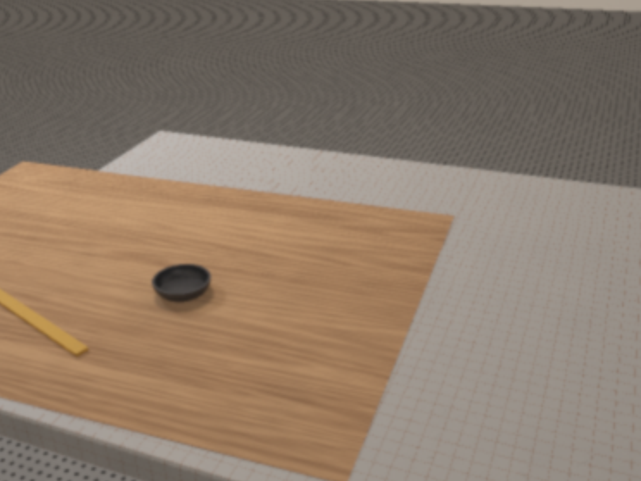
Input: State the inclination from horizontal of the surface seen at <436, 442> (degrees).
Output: 0
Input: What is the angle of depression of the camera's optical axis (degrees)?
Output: 28
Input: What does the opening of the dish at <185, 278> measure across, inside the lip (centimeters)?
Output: 5.1
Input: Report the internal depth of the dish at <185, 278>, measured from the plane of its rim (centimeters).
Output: 1.1
